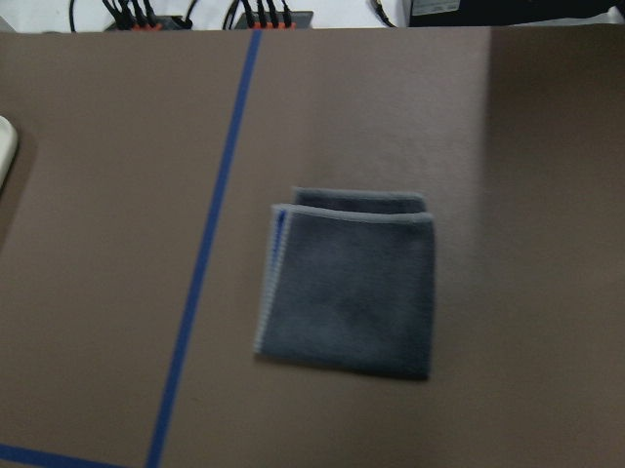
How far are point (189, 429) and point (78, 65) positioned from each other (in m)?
0.36

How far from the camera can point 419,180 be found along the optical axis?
35.9cm

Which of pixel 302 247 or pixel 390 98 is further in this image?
pixel 390 98

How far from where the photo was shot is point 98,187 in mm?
395

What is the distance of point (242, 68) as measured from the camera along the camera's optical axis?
419 mm

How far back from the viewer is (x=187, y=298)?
1.150 feet

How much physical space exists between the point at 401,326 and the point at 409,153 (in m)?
0.14

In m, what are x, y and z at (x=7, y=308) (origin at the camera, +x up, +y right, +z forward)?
(-0.062, -0.250, 0.367)

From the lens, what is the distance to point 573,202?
1.108 feet

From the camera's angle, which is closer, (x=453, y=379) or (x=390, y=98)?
(x=453, y=379)

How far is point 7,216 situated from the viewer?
0.40 metres

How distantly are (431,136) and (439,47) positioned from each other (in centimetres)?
9.1

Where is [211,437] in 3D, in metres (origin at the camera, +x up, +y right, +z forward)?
(-0.143, -0.071, 0.314)

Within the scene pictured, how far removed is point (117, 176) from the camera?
39.6cm

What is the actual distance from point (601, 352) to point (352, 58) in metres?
0.30

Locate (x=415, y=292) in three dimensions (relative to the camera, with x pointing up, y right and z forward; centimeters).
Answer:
(-4.3, 7.4, 32.7)

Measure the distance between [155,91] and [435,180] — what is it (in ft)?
0.88

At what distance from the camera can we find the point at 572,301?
0.31 m

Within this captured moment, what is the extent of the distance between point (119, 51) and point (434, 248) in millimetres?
358

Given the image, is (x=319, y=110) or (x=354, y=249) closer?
(x=354, y=249)

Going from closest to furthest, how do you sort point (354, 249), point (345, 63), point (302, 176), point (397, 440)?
point (397, 440), point (354, 249), point (302, 176), point (345, 63)

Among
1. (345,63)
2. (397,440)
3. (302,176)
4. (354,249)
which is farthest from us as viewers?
(345,63)

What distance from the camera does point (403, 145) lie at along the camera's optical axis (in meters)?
0.37
